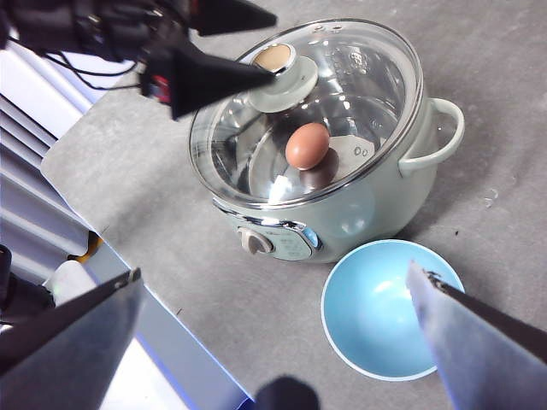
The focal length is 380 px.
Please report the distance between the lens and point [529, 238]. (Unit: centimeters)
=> Roughly 36.5 centimeters from the viewpoint.
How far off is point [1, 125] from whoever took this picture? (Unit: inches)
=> It's about 51.6 inches away.
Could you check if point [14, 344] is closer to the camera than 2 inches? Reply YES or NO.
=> NO
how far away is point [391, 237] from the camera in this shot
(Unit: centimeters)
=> I'd estimate 39.0 centimeters.
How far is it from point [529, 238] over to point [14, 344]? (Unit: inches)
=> Somewhere around 16.0 inches.
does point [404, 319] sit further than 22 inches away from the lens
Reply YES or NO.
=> NO
